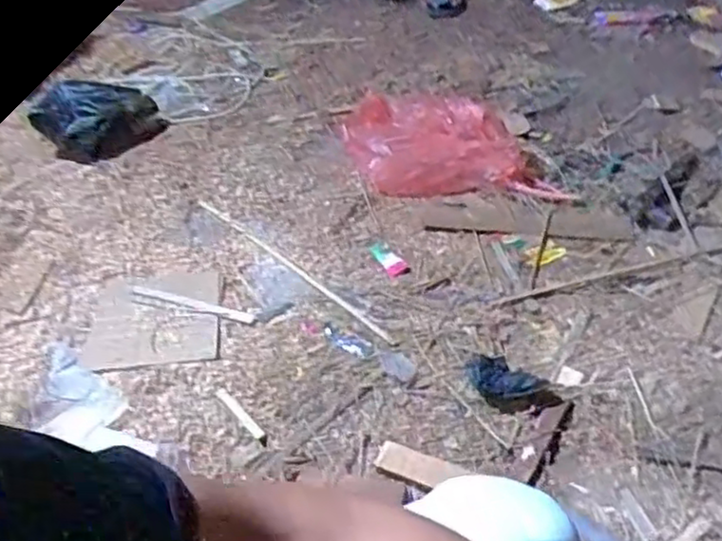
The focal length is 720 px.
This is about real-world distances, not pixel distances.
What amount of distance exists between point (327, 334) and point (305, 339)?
35mm

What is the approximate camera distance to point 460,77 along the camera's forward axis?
153.6 cm

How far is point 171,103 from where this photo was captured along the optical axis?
1480mm

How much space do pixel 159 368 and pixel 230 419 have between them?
0.452ft

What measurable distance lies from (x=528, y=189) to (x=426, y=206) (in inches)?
7.48

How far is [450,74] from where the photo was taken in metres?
1.534

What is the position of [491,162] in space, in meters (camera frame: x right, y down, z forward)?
(0.237, -0.196, 1.305)

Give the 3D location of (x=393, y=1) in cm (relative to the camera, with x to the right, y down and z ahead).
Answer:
(8.0, -65.8, 175.6)

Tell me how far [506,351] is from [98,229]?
72.9 cm

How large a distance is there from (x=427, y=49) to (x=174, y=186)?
2.004ft

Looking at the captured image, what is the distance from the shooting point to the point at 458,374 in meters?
1.043

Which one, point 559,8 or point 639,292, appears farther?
point 559,8

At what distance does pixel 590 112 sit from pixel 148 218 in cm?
90.9

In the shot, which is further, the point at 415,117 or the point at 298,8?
the point at 298,8

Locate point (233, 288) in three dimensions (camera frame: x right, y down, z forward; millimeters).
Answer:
(-210, 29, 1179)

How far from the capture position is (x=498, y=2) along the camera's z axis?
1.667 metres

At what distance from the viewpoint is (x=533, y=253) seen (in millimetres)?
1209

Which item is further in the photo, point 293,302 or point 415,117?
point 415,117

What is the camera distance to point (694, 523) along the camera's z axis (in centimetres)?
85.3

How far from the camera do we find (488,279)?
118.4 cm

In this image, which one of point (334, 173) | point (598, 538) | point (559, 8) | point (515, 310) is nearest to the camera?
point (598, 538)

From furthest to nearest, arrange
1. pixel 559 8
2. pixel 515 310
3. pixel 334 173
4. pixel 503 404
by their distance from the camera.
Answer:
pixel 559 8 > pixel 334 173 > pixel 515 310 > pixel 503 404

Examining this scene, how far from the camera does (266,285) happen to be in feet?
3.874
